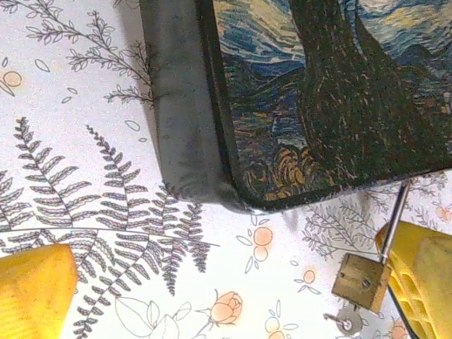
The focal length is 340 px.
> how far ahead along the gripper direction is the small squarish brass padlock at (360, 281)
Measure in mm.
68 mm.
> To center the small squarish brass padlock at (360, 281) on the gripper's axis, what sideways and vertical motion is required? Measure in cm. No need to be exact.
Right 7 cm / down 9 cm.
